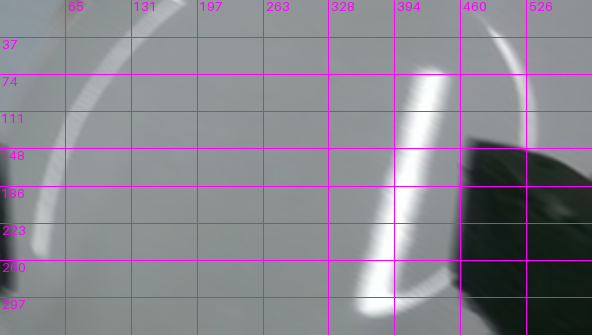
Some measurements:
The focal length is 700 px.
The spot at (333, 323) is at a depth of 180mm.
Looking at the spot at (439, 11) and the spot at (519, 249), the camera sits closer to the spot at (519, 249).
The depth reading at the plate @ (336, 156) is 207mm.
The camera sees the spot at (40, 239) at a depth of 223mm.
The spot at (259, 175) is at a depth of 211mm.
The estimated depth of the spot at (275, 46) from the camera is 236mm.
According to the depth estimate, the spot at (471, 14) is 218mm from the camera.
